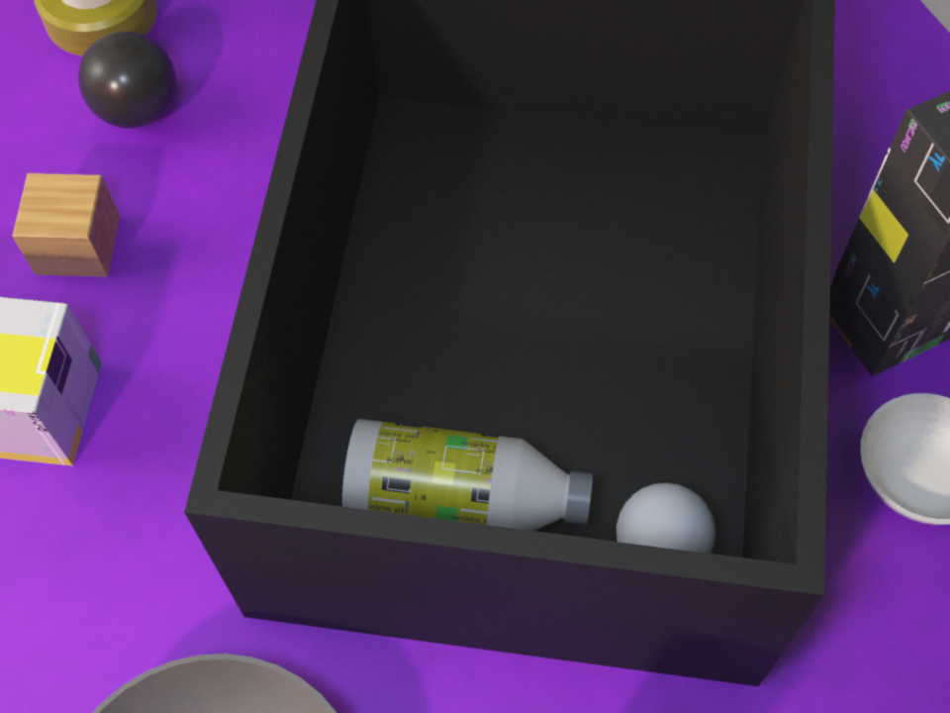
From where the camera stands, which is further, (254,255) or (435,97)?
(435,97)

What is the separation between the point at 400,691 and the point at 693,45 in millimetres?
446

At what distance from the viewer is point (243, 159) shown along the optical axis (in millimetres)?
931

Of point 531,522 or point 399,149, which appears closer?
point 531,522

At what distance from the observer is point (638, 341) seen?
856 mm

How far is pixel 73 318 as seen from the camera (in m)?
0.800

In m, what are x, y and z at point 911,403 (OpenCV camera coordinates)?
(0.268, 0.029, 0.812)

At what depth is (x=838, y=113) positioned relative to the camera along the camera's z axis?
943 millimetres

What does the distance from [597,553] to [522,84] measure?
413mm

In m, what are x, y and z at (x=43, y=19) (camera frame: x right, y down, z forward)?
(-0.313, -0.244, 0.958)

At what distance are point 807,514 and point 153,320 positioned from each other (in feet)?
1.493

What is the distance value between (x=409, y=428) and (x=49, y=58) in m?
0.430

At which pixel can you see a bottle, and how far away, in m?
[459, 477], 0.749 m

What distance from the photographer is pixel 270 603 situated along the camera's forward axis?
74.4 centimetres

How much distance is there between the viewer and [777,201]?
819mm

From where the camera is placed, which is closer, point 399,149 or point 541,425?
point 541,425

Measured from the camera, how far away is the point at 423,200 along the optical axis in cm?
90.9

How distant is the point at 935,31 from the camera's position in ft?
3.206
